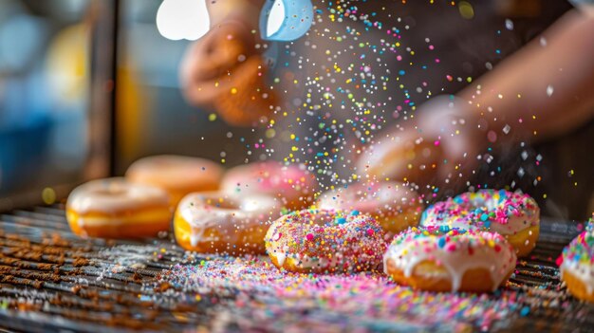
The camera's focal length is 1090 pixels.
What is the length of the glazed donut at <450, 259> at its widest or tallest, whichever is longer? Answer in cm.

8.6 cm

Measure longest side of the pink frosted donut at <325, 242>. Answer in cm.

8.5 cm

Where along the depth axis is the pink frosted donut at <325, 242>, counting from the camera? Answer in cm.

76.6 cm

Please tell me the depth of the glazed donut at <450, 259> as seen from the camera. Answer in cm.

70.8 cm

